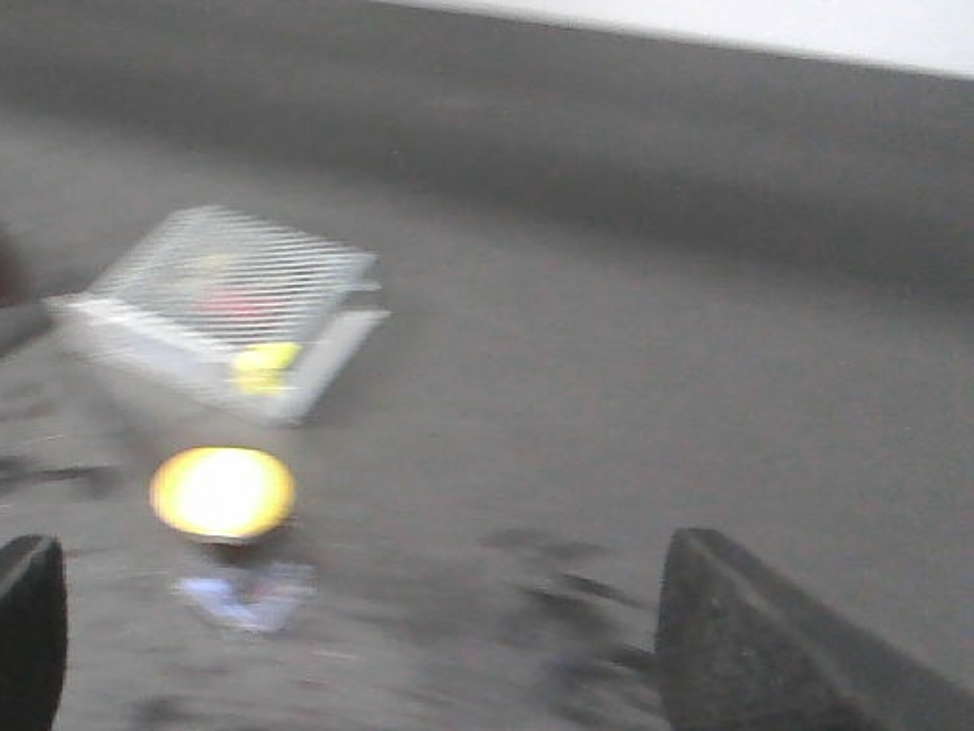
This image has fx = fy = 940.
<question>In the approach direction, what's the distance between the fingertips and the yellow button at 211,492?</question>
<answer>20.3 cm</answer>
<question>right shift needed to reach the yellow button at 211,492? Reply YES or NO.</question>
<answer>NO</answer>
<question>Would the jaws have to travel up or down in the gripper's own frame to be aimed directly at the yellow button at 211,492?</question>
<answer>down</answer>
